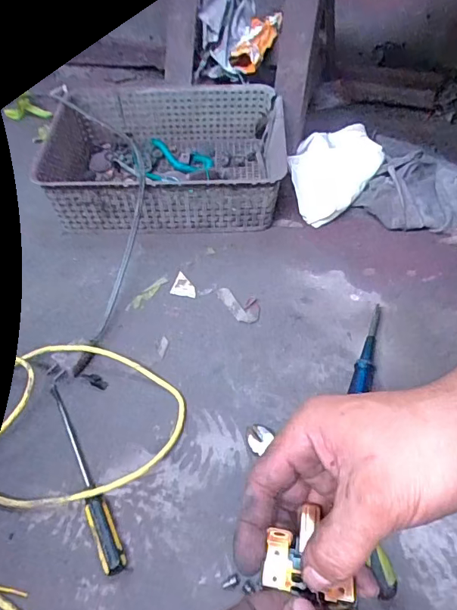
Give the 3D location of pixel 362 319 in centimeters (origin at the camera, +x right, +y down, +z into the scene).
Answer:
(16.4, 1.8, 56.8)

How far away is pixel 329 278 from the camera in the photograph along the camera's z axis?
61.6 centimetres

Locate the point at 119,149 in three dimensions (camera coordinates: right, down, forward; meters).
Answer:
(-0.187, -0.268, 0.797)

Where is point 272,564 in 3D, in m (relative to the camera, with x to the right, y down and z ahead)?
(0.022, 0.130, 0.232)

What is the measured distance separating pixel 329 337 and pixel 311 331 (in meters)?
0.023

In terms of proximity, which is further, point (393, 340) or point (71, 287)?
point (71, 287)

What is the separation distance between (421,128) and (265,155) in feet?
1.059

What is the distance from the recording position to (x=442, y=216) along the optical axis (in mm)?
677

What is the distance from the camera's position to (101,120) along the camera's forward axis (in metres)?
0.787

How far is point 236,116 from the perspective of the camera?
2.536 feet

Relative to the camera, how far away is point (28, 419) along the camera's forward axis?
50.4 centimetres

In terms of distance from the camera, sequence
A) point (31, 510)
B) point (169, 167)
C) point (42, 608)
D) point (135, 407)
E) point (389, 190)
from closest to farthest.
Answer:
point (42, 608) → point (31, 510) → point (135, 407) → point (389, 190) → point (169, 167)

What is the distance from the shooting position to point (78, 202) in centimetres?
64.2

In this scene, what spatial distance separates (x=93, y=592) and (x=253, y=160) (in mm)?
639

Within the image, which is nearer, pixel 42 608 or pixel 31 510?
pixel 42 608

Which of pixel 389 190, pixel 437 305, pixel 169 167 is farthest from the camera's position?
pixel 169 167

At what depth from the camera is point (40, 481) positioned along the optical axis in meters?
0.460

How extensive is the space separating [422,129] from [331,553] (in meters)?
0.838

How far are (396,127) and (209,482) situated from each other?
722 millimetres

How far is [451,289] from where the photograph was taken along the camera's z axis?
0.605 meters

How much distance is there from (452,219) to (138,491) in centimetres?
56.1

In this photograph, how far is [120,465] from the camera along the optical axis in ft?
1.518

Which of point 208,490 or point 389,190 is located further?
point 389,190
